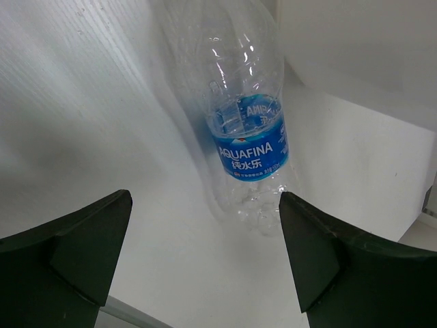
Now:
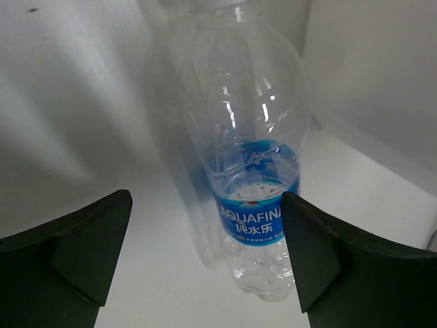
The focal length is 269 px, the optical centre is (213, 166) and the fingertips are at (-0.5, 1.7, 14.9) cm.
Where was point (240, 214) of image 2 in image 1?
[233, 151]
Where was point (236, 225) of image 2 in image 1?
[232, 163]
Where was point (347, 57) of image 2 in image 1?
[308, 7]
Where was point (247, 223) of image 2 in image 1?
[240, 159]
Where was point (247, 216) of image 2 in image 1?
[239, 152]
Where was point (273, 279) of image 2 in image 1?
[271, 213]
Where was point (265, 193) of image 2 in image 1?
[252, 130]
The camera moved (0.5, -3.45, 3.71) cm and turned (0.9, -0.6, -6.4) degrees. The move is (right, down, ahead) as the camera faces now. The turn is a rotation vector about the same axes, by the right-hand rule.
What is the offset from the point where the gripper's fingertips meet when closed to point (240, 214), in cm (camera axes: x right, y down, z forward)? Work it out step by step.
In image 1: (233, 151)
Lens distortion: small
With the camera's turn undone = (233, 151) rotated by (-0.9, 0.6, 6.4) degrees = (237, 158)
Shift in y = 158 - 214 = -56 px
Pixels from centre = 158 - 166 = -8 px
Depth = (focal length * move down - pixels from centre * move ahead) / shift = (269 * (-3.45) - (-8) * 3.71) / (-56) = (-928.05 - (-29.68)) / (-56) = -898.37 / (-56) = 16.0 cm
Right of the camera = (x - centre x) * depth / focal length = (240 - 213) * 16.0 / 269 = 1.6 cm
Down from the camera = (y - centre y) * depth / focal length = (214 - 166) * 16.0 / 269 = 2.9 cm
From the fingertips = (right, down, depth) - fingertips = (1.6, 2.9, 16.0) - (-0.5, 1.7, 14.9) = (2.1, 1.2, 1.1) cm
If I closed now, would that point be between the fingertips? maybe
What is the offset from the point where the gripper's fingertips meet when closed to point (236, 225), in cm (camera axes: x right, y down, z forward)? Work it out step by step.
In image 1: (232, 163)
Lens distortion: small
With the camera's turn undone = (232, 163) rotated by (-0.9, 0.6, 6.4) degrees = (235, 170)
Shift in y = 170 - 225 = -55 px
Pixels from centre = 170 - 166 = 4 px
Depth = (focal length * move down - pixels from centre * move ahead) / shift = (269 * (-3.45) - 4 * 3.71) / (-55) = (-928.05 - 14.84) / (-55) = -942.89 / (-55) = 17.1 cm
Right of the camera = (x - centre x) * depth / focal length = (236 - 213) * 17.1 / 269 = 1.5 cm
Down from the camera = (y - centre y) * depth / focal length = (225 - 166) * 17.1 / 269 = 3.8 cm
From the fingertips = (right, down, depth) - fingertips = (1.5, 3.8, 17.1) - (-0.5, 1.7, 14.9) = (2.0, 2.1, 2.2) cm
If I closed now, would that point be between the fingertips? no
